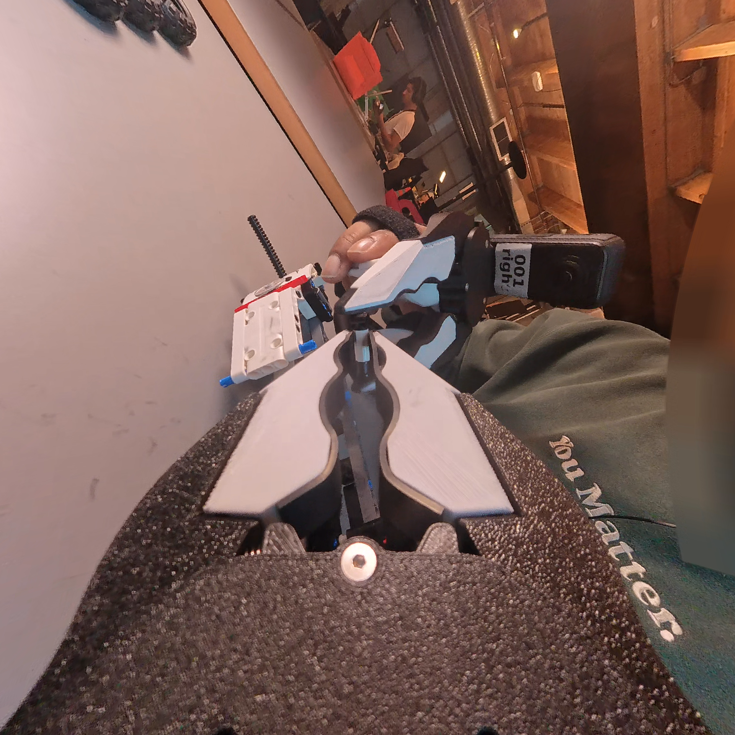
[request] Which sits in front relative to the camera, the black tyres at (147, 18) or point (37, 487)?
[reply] The closer one is point (37, 487).
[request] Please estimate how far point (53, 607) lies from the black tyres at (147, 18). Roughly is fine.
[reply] approx 43 cm
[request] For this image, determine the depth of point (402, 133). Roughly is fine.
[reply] The camera is 351 cm from point (402, 133).
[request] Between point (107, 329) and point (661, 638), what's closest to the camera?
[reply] Point (107, 329) is in front.
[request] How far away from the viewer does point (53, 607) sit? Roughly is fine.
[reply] 10 cm, roughly.
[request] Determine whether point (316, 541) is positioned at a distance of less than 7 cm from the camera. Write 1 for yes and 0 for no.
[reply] 0
